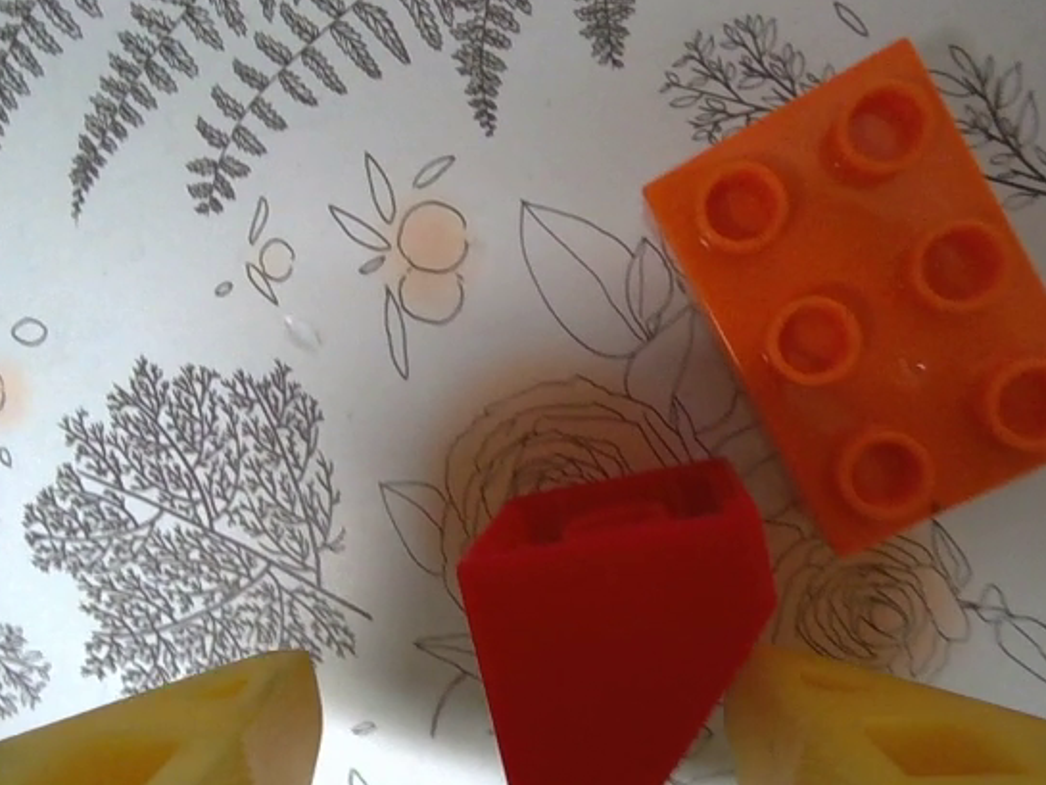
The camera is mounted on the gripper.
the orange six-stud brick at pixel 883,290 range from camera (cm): 7.9
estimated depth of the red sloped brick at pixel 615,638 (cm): 7.5
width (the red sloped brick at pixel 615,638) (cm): 3.0
